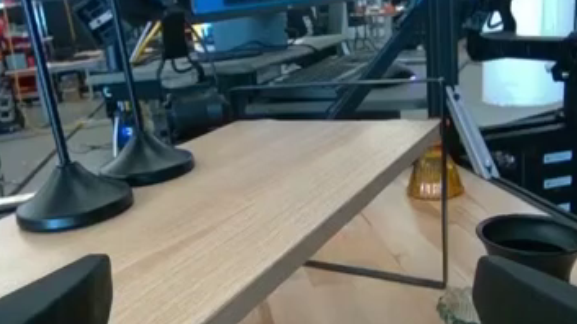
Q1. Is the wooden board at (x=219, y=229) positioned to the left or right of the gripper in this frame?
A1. The answer is left.

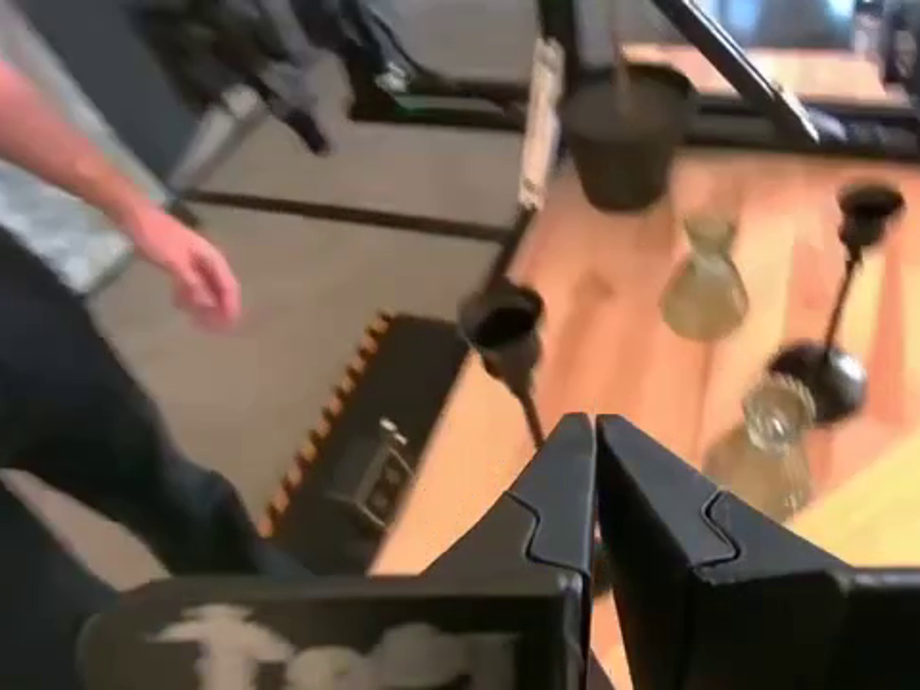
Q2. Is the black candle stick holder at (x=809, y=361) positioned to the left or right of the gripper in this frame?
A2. The answer is right.

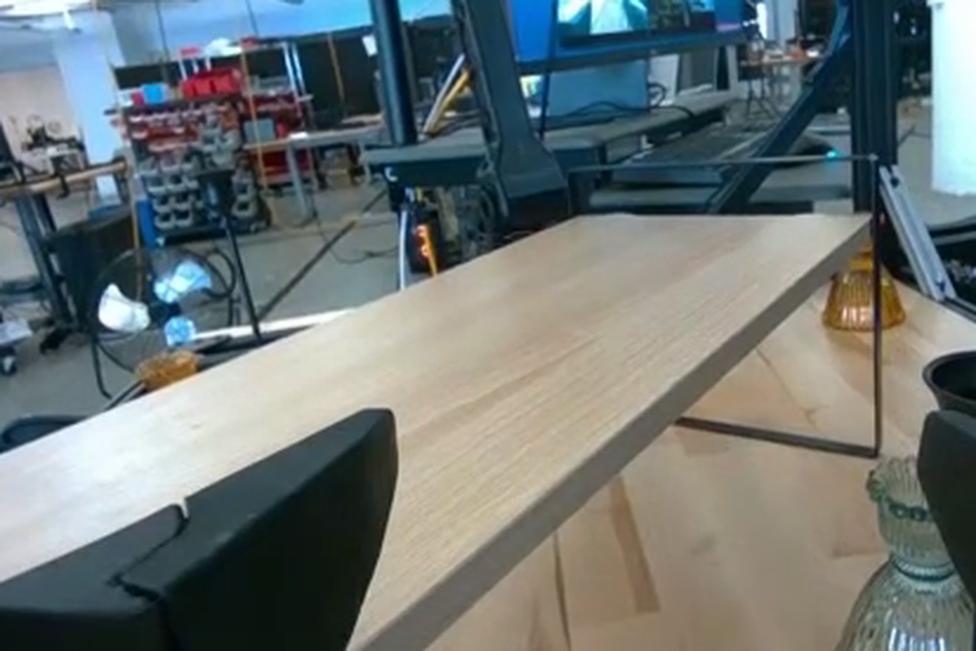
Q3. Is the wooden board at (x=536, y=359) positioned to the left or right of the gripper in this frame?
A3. The answer is left.

